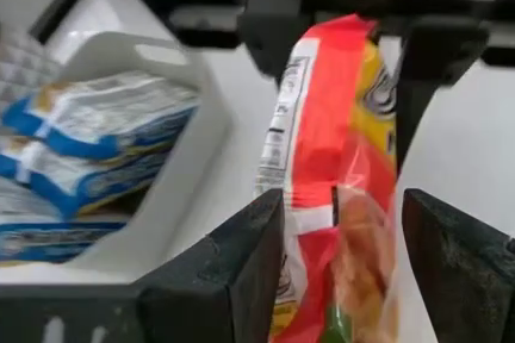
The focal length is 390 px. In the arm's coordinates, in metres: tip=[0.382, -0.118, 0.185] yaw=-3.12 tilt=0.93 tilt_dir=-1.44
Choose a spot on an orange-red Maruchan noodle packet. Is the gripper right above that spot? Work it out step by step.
Orange-red Maruchan noodle packet: at (329, 141)
Where the gripper would land: (346, 211)
Error right in the image ≈ -0.003 m
Error up in the image ≈ 0.018 m
Image right, in the arm's axes = (cos(yaw), sin(yaw)) = (cos(-3.12), sin(-3.12)) = (-1.000, -0.022)
Image up, in the arm's axes = (-sin(yaw), cos(yaw)) = (0.022, -1.000)
Move = error right * image right + error up * image up = -0.003 * (-1.000, -0.022) + 0.018 * (0.022, -1.000) = (0.003, -0.018) m
New position = tip + move = (0.382, -0.118) + (0.003, -0.018) = (0.385, -0.136) m
Length of the move = sqrt(0.003^2 + (-0.018)^2) = 0.018 m
Lined up (within 0.02 m)? 0.018 < 0.02, so yes
